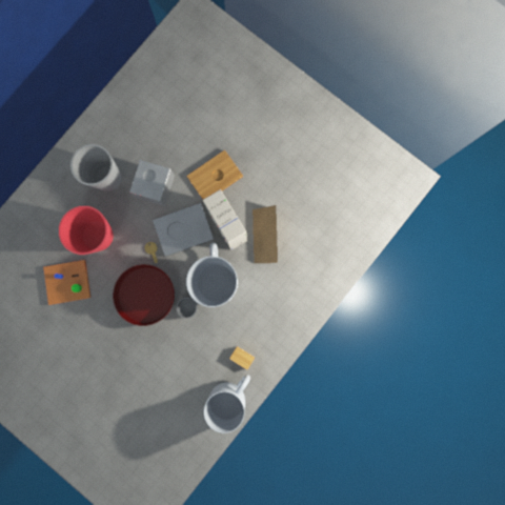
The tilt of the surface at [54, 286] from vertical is 90 deg.
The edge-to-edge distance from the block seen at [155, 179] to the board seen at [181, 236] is 20 millimetres.
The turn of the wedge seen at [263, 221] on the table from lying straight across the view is 88 deg.
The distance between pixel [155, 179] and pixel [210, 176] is 111 millimetres.
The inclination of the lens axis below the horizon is 85 deg.
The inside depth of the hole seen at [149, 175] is 8 millimetres.
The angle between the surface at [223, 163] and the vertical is 89 deg.
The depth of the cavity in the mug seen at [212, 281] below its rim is 108 millimetres.
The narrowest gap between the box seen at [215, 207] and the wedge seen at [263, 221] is 13 millimetres.
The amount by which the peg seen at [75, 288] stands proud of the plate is 14 millimetres.
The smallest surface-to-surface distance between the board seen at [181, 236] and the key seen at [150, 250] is 9 millimetres.
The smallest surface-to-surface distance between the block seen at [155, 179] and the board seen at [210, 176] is 26 millimetres.
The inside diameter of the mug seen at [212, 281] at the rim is 84 millimetres.
